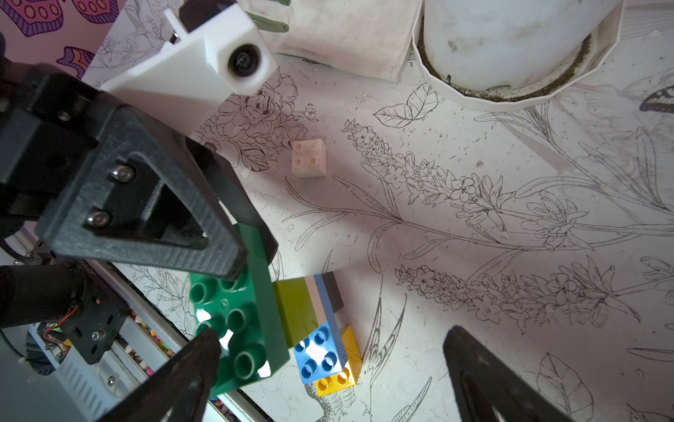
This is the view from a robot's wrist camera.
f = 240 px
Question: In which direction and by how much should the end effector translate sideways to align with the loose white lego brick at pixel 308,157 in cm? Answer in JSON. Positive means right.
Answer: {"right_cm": -2.5}

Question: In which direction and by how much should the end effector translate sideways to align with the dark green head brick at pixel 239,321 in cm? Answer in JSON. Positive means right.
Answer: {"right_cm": -4.0}

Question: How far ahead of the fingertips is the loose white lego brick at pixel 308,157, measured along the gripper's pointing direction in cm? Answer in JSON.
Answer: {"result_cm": 17.7}

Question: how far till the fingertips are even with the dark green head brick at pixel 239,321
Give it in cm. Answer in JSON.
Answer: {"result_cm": 0.8}

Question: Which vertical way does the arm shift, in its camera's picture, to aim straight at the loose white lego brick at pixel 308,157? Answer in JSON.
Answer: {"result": "up"}

